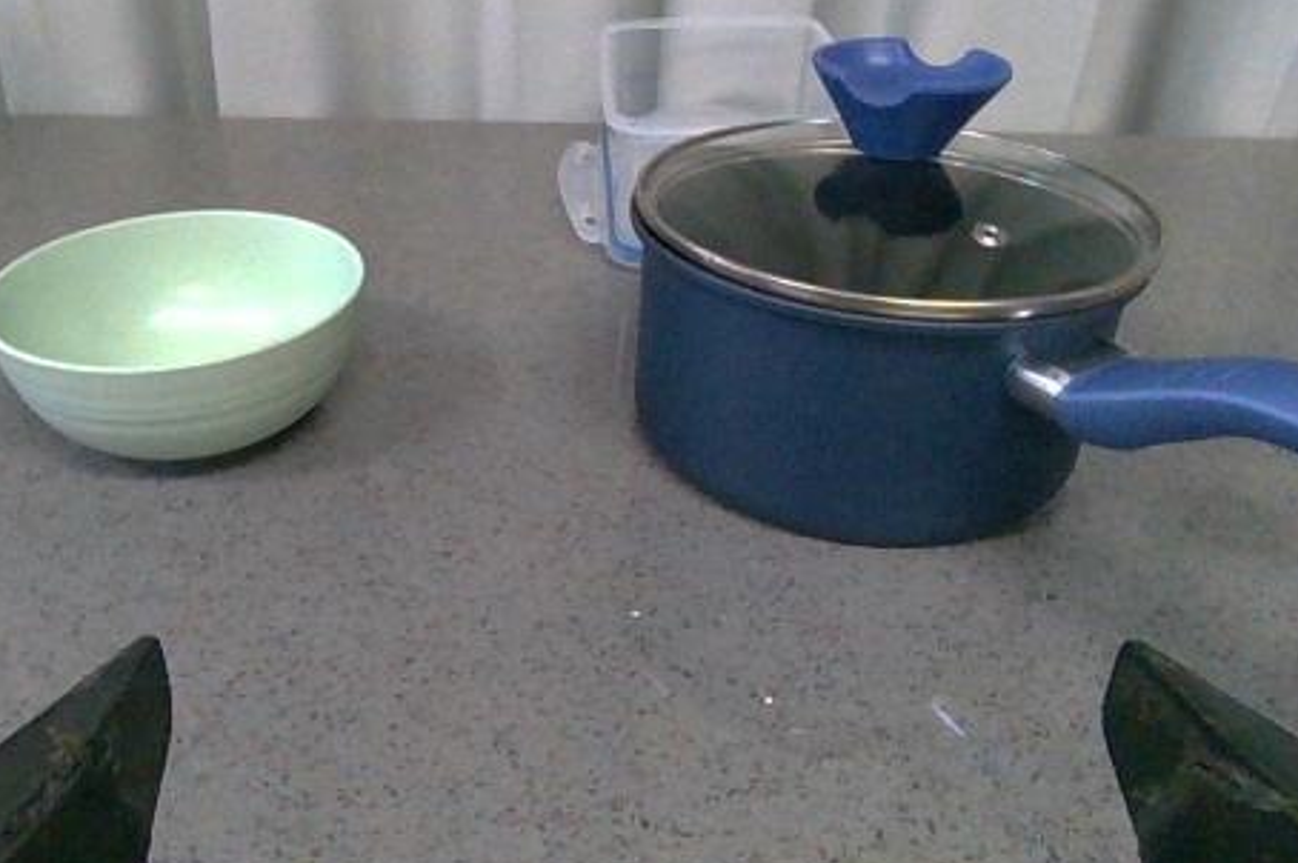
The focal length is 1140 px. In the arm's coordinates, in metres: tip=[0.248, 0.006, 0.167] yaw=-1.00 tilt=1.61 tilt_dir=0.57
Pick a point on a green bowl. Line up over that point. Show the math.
Green bowl: at (161, 335)
Going straight down, the gripper lands: below the image
Gap right in the image ≈ -0.159 m
Gap up in the image ≈ 0.347 m
Image right, in the arm's axes = (cos(yaw), sin(yaw)) = (cos(-1.00), sin(-1.00)) = (0.540, -0.841)
Image up, in the arm's axes = (-sin(yaw), cos(yaw)) = (0.841, 0.540)
Move = gap right · image right + gap up · image up = -0.159 · (0.540, -0.841) + 0.347 · (0.841, 0.540) = (0.206, 0.321) m
Target = tip + move = (0.248, 0.006) + (0.206, 0.321) = (0.454, 0.327) m
Length of the move = √(0.206² + 0.321²) = 0.381 m
Lined up already (within 0.02 m)? 0.381 ≥ 0.02, so no
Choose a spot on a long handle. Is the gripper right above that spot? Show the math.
Long handle: at (1113, 398)
Going straight down, the gripper lands: below the image
Gap right in the image ≈ 0.144 m
Gap up in the image ≈ 0.188 m
Image right, in the arm's axes = (cos(yaw), sin(yaw)) = (cos(-1.00), sin(-1.00)) = (0.540, -0.841)
Image up, in the arm's axes = (-sin(yaw), cos(yaw)) = (0.841, 0.540)
Move = gap right · image right + gap up · image up = 0.144 · (0.540, -0.841) + 0.188 · (0.841, 0.540) = (0.236, -0.020) m
Target = tip + move = (0.248, 0.006) + (0.236, -0.020) = (0.484, -0.014) m
Length of the move = √(0.236² + (-0.020)²) = 0.237 m
Lined up (within 0.02 m)? 0.237 ≥ 0.02, so no
